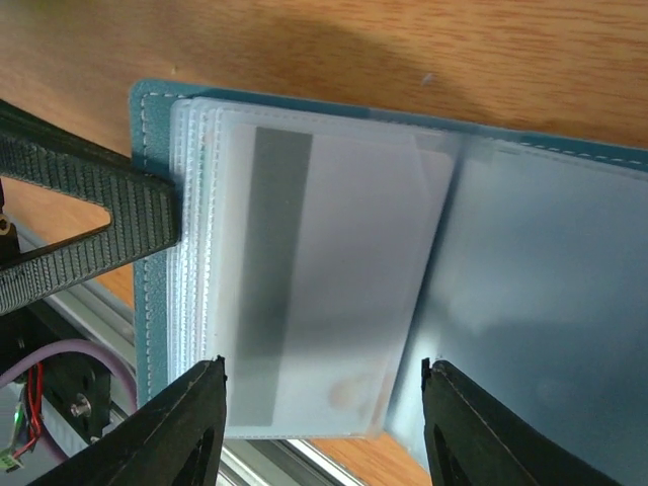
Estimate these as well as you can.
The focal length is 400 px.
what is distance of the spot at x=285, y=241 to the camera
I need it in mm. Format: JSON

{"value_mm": 97}

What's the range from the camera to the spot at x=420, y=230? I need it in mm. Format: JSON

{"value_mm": 101}

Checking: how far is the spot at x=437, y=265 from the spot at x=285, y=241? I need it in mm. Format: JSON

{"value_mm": 42}

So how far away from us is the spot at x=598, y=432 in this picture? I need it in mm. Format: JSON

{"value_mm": 85}

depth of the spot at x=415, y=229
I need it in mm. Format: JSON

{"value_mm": 101}

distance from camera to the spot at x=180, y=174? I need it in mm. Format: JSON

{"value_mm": 93}

